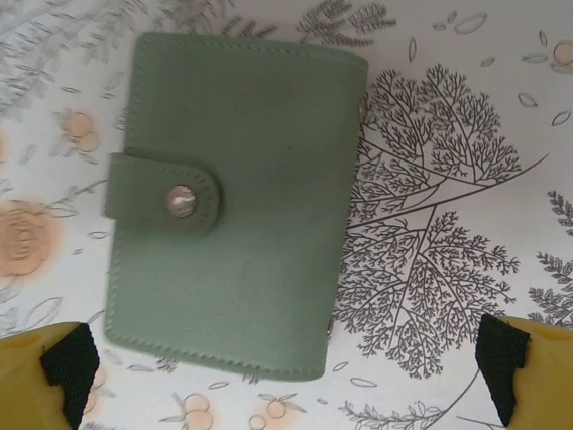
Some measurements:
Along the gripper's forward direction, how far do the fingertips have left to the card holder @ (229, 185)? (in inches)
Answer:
1.7 in
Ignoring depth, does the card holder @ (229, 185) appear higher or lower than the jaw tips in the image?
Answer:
higher
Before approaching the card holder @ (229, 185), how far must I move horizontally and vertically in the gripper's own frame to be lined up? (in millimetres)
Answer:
17 mm to the left, 20 mm up
